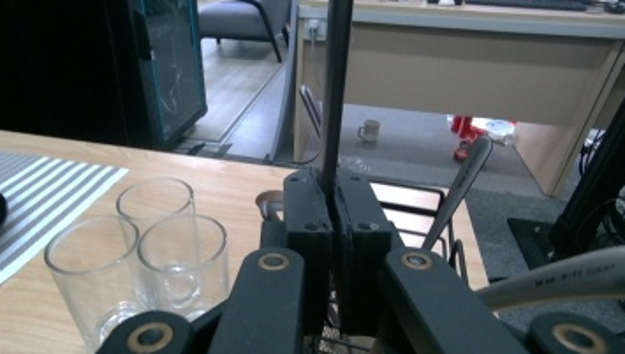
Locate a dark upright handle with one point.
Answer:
(337, 64)

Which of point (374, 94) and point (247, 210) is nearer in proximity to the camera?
point (247, 210)

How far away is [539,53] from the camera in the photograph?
4.873 ft

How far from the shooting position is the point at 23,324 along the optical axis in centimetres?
32.3

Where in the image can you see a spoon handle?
[576, 279]

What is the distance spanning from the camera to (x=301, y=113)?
1805mm

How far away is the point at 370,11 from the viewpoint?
1480 mm

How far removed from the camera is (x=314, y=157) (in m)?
1.887

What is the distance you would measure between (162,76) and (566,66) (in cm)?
167.2

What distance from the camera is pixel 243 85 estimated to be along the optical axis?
111.58 inches

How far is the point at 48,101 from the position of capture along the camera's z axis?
1461mm

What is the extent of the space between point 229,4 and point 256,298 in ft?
11.752

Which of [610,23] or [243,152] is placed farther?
[243,152]

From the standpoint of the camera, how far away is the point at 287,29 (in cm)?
387.7

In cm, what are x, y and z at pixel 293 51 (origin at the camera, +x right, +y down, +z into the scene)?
(-8.5, -53.2, 162.5)

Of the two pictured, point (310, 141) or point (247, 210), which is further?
point (310, 141)

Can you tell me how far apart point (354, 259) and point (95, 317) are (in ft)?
0.853

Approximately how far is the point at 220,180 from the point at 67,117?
1339 millimetres

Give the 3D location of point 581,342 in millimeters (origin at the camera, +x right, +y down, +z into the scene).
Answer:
(38, 24, 56)
